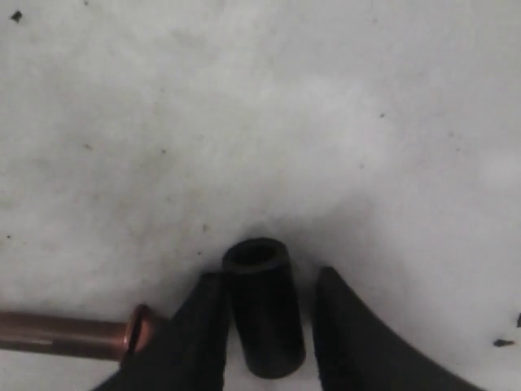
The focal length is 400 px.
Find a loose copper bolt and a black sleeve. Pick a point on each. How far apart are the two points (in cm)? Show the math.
Loose copper bolt: at (66, 336), depth ≈ 10.4 cm
Black sleeve: at (262, 305), depth ≈ 9.7 cm
Offset in the image plane ≈ 5.2 cm
Depth offset = 10.4 − 9.7 = 0.7 cm
Straight-line distance = √(offset in the image plane² + depth offset²) = √(5.2² + 0.7²) = 5.2 cm
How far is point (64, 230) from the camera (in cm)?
10.1
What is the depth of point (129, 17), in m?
0.09
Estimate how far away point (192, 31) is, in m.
0.09
